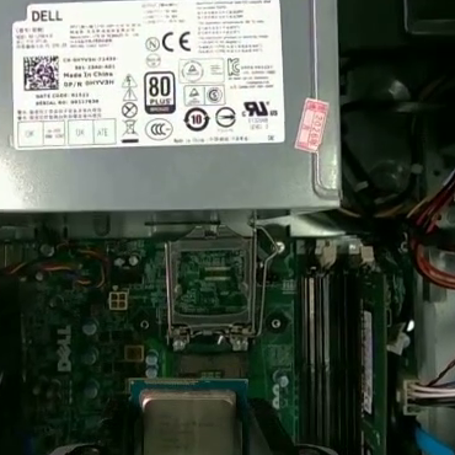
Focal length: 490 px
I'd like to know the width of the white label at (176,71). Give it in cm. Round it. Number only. 4
